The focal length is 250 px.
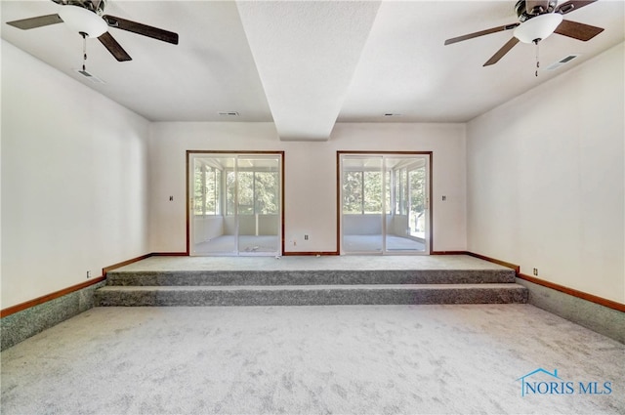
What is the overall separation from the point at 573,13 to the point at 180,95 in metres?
4.50

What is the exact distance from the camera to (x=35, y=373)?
2131mm

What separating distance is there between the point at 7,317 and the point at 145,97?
3136 mm

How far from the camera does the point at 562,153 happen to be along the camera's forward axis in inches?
125

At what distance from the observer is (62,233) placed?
312 cm

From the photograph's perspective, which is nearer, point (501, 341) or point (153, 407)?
point (153, 407)

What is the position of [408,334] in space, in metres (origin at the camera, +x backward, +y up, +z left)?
(-2.78, -1.40, -1.06)

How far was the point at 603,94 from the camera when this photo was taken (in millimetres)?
2746

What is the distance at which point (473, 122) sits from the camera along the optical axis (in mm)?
4957

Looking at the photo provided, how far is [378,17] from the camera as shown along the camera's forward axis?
2.09 meters

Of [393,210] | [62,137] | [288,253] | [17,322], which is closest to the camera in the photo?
[17,322]

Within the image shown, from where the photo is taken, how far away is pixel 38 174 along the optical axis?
111 inches

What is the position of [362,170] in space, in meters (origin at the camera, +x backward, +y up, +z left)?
(-8.41, 1.24, -1.69)

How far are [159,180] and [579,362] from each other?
646 centimetres

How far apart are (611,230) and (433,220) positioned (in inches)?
103

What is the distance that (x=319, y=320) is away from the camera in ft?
10.2

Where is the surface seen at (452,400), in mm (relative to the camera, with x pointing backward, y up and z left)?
(-1842, -1418, -1028)

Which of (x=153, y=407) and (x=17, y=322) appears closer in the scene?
(x=153, y=407)

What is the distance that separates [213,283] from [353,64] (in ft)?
11.4

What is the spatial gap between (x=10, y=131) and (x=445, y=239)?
657 cm

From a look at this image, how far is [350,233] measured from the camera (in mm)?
8977

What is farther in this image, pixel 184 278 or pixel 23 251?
pixel 184 278

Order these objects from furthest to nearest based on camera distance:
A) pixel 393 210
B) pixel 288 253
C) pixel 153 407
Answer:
pixel 393 210
pixel 288 253
pixel 153 407
